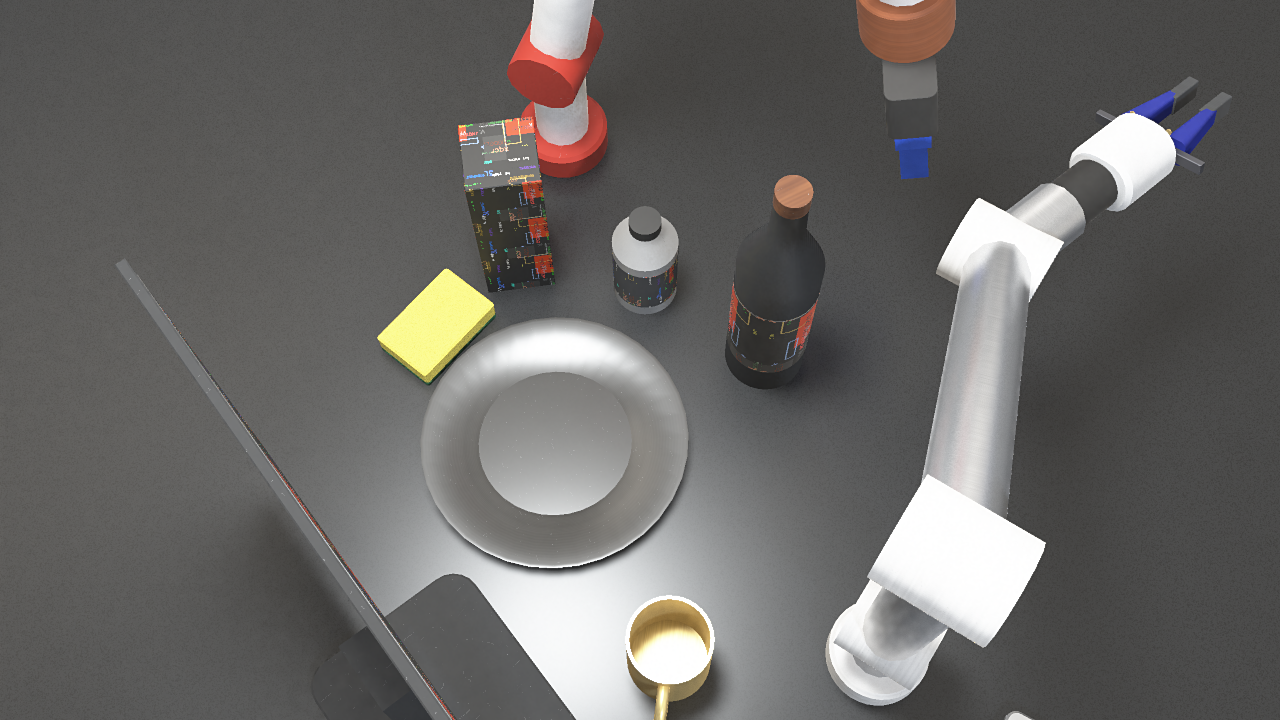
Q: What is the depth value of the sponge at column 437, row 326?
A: 4.3 feet
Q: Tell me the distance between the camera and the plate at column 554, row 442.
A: 4.2 feet
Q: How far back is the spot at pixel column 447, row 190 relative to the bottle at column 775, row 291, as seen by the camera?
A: 0.9 feet
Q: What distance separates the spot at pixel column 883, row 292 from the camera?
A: 4.4 feet
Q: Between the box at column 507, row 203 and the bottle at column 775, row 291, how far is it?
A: 0.8 feet
